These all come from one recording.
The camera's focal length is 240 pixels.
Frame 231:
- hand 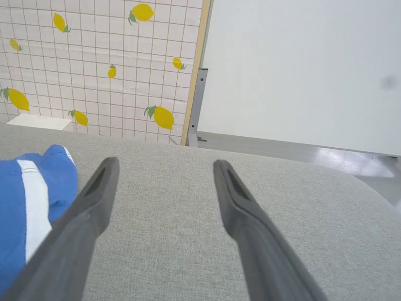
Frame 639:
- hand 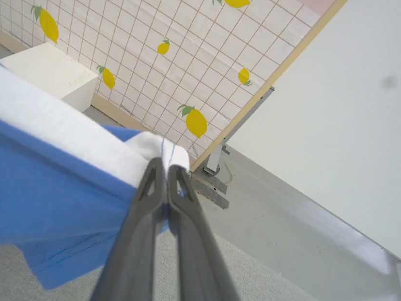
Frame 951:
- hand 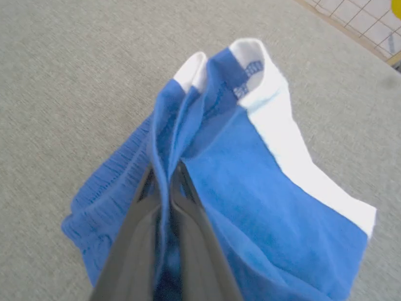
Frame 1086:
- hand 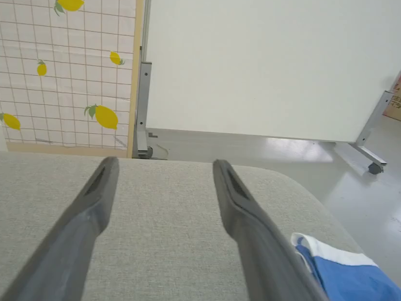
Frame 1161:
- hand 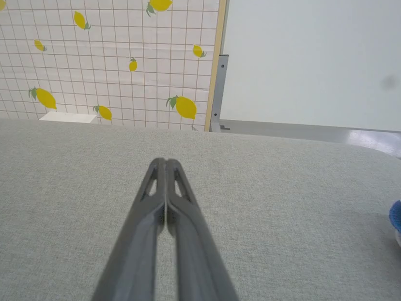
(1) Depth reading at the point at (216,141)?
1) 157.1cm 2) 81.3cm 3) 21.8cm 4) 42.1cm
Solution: 4)
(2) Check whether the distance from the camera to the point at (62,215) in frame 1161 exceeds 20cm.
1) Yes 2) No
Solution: 1)
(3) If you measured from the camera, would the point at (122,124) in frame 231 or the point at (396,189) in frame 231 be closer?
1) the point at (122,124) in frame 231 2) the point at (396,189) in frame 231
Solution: 1)
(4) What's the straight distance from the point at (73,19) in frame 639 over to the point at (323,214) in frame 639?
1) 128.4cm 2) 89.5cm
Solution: 1)
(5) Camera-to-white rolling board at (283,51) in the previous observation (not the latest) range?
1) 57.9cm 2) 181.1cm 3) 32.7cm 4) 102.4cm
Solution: 4)
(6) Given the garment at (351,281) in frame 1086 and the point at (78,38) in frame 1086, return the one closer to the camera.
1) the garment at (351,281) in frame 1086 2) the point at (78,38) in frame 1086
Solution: 1)
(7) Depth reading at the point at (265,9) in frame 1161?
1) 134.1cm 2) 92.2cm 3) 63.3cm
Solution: 2)
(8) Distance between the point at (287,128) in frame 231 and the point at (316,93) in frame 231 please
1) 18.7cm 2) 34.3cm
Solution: 1)
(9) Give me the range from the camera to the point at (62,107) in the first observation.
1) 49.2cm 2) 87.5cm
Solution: 2)
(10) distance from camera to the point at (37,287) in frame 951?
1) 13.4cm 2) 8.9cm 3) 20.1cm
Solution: 1)
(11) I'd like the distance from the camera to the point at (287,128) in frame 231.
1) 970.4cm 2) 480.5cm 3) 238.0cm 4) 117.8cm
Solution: 4)
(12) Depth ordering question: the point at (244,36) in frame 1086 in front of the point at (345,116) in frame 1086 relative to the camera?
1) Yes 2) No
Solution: 1)
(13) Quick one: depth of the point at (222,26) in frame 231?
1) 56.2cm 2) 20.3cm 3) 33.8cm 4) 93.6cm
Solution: 4)
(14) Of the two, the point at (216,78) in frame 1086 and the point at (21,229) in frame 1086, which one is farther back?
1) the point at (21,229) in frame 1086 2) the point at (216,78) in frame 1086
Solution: 2)
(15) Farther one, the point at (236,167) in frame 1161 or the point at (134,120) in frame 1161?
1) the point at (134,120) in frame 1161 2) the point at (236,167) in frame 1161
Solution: 1)
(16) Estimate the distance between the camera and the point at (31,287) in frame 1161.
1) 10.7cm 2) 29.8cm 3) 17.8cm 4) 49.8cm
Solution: 3)
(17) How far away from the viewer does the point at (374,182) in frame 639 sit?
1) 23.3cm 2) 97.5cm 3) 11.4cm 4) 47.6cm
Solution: 2)
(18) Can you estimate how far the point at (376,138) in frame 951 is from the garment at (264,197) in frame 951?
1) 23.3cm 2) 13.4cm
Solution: 2)
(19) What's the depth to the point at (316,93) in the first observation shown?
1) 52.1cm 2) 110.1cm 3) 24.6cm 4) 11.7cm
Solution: 2)
